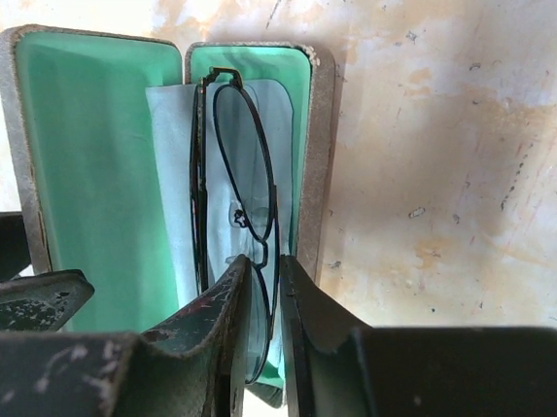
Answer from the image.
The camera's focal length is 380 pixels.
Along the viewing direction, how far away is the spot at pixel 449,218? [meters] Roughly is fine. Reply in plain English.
The estimated depth of the spot at pixel 449,218 from the camera is 0.13m.
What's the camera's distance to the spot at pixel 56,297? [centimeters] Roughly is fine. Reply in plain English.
Measured from the camera, the spot at pixel 56,297 is 13cm away.
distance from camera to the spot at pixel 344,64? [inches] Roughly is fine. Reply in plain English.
In camera coordinates, the spot at pixel 344,64 has a depth of 5in.
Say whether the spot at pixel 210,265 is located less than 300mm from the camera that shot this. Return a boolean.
True
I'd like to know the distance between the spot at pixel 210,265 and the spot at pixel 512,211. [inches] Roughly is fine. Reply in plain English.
Taking depth into account, the spot at pixel 210,265 and the spot at pixel 512,211 are 5in apart.
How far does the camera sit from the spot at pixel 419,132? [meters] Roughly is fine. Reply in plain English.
The spot at pixel 419,132 has a depth from the camera of 0.13m.
